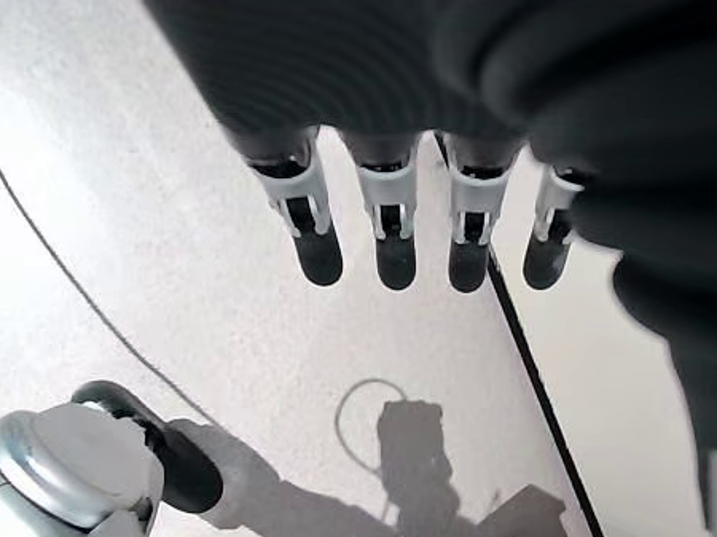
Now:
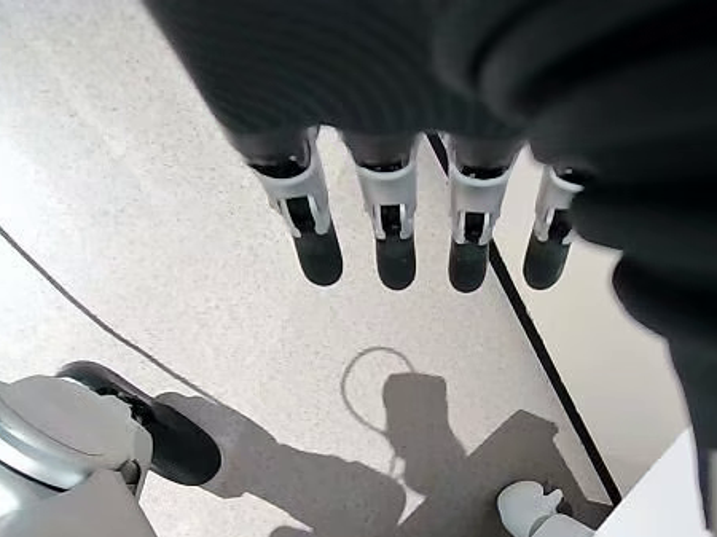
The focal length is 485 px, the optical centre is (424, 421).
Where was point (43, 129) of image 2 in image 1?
[102, 162]
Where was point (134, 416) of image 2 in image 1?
[147, 442]
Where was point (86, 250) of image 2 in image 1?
[125, 277]
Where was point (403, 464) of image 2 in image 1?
[398, 511]
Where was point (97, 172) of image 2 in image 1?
[147, 207]
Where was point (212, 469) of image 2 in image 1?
[212, 498]
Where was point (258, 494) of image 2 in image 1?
[254, 529]
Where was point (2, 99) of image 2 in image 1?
[68, 131]
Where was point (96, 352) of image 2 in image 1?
[118, 373]
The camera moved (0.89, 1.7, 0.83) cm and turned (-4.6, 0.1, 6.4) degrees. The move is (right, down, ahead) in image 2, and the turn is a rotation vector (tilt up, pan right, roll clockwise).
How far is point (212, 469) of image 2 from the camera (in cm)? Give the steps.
In image 1: (212, 498)
Lens distortion: small
Without the rotation = (212, 498) rotated by (4.6, -0.1, -6.4) degrees = (221, 481)
Parallax in y = 481 - 469 = 12 px
Pixels from centre = 481 - 421 = 60 px
Depth = (focal length * move down - pixels from centre * move ahead) / parallax = (485 * 1.7 - 60 * 0.83) / 12 = (824.5 - 49.8) / 12 = 774.7 / 12 = 64.6 cm
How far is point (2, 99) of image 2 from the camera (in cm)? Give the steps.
In image 1: (68, 131)
Lens distortion: small
Without the rotation = (68, 131) rotated by (4.6, -0.1, -6.4) degrees = (15, 120)
Parallax in y = 120 - 99 = 21 px
Pixels from centre = 120 - 421 = -301 px
Depth = (focal length * move down - pixels from centre * move ahead) / parallax = (485 * 1.7 - (-301) * 0.83) / 21 = (824.5 - (-249.83)) / 21 = 1074.33 / 21 = 51.2 cm
